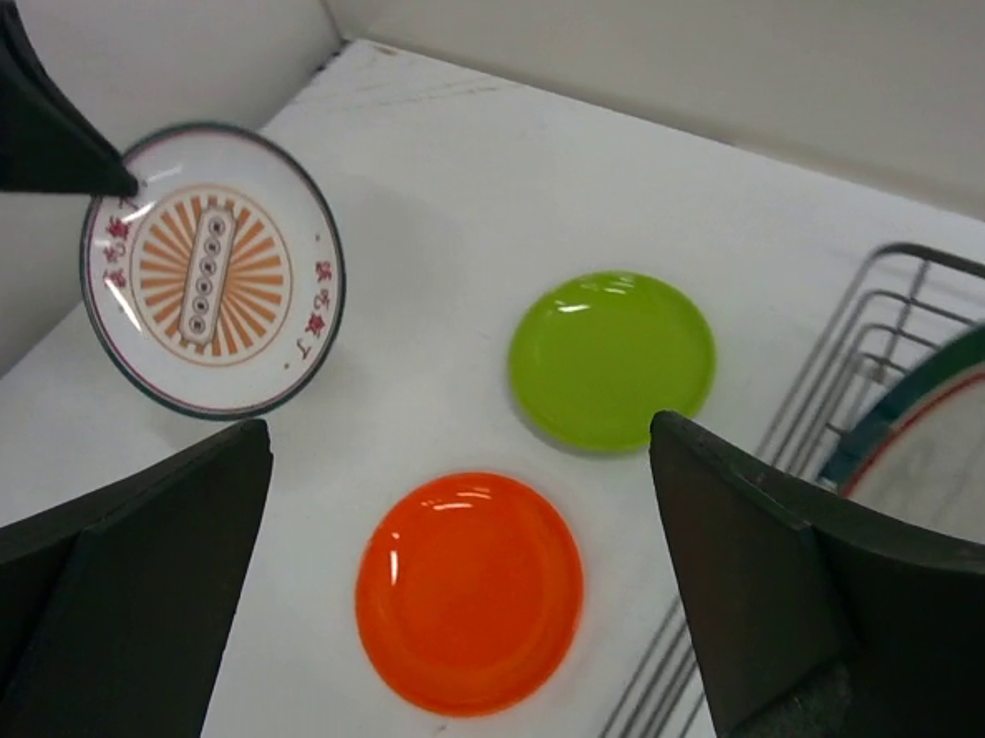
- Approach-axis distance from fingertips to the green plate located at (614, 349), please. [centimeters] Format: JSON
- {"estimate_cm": 23.5}
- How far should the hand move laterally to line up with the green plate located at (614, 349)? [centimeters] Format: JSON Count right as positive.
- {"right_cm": 10.7}
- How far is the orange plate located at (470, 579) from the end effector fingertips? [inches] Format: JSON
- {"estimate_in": 12.4}
